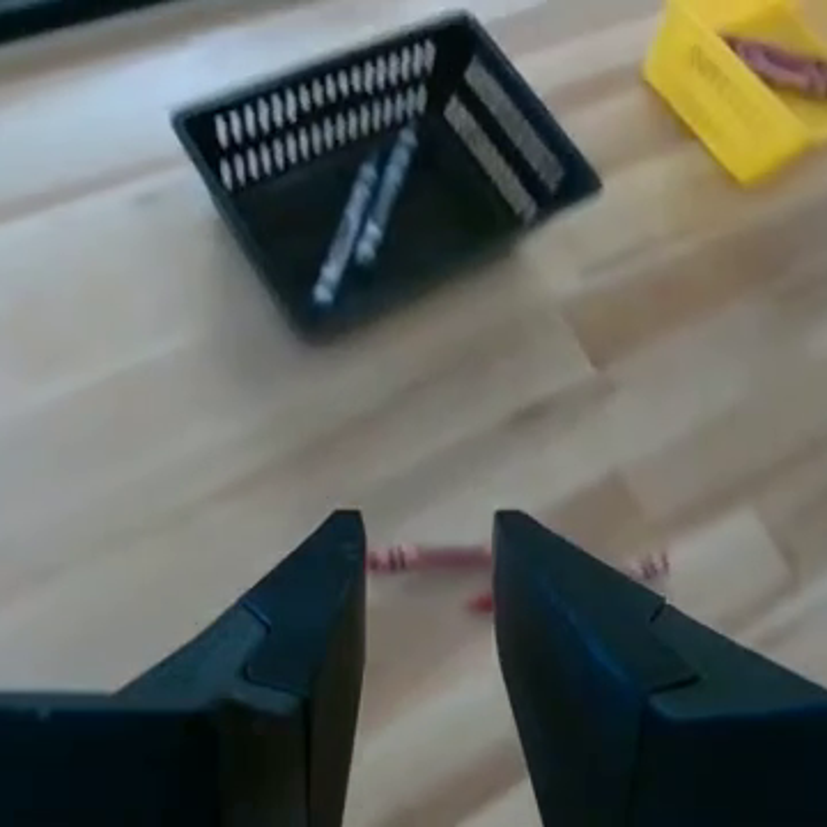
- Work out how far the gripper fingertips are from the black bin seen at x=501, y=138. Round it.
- That's about 0.30 meters.
